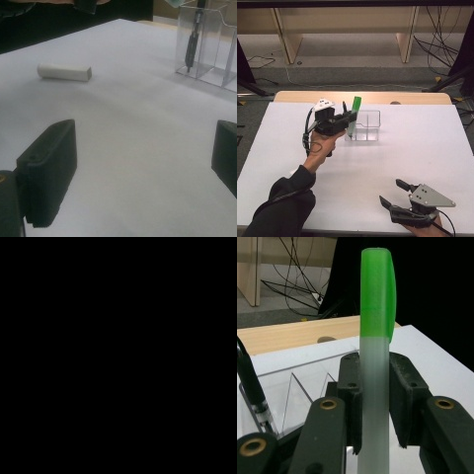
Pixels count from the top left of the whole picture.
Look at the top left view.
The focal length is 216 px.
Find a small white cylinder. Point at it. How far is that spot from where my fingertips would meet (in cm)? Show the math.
Where the fingertips would meet: at (142, 131), depth: about 11.2 cm
Small white cylinder: at (64, 72), depth: about 34.8 cm
Forward = object depth - fingertip depth = 34.8 - 11.2 = 23.6 cm
Right of the fingertips: about -10.7 cm
Down from the fingertips: about -8.1 cm
Total distance = sqrt(forward^2 + right^2 + down^2) = sqrt(23.6^2 + (-10.7)^2 + (-8.1)^2) = 27.1 cm
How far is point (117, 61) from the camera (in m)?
0.405
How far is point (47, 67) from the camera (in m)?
0.353
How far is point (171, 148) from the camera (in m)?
0.223
